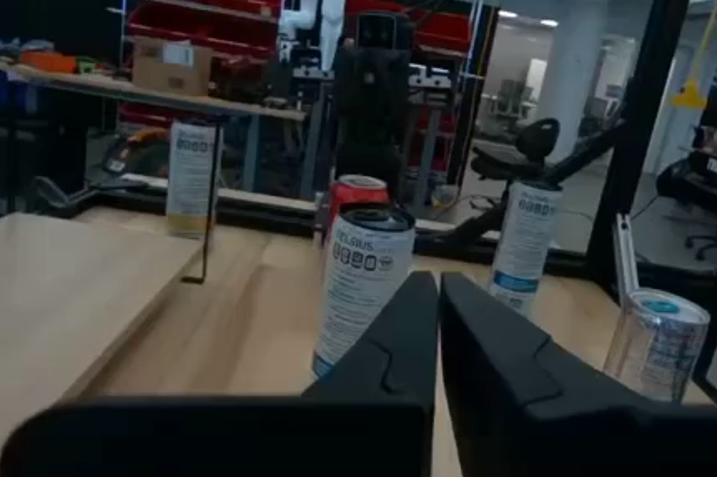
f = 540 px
How far is the can near <662, 326> from my fingertips? No need to be exact.
Around 29 cm.
